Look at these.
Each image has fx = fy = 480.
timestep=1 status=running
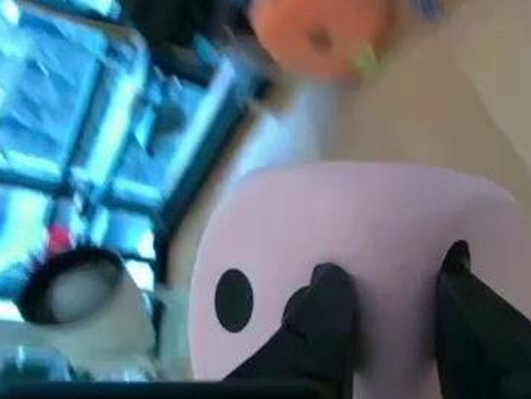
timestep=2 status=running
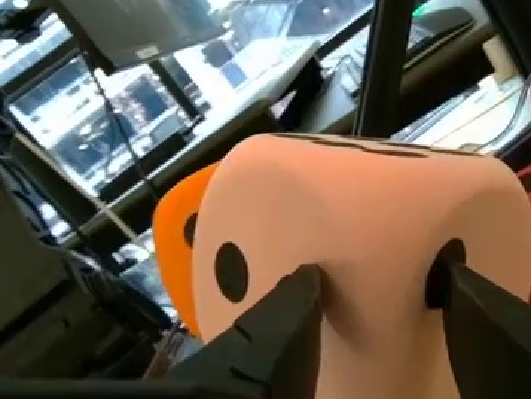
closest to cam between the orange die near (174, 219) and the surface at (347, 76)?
The orange die near (174, 219)
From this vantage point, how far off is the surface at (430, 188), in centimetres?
10cm
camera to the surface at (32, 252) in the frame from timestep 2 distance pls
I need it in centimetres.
33cm
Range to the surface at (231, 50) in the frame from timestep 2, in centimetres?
307cm
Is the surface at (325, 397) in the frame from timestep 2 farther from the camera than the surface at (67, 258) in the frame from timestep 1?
No
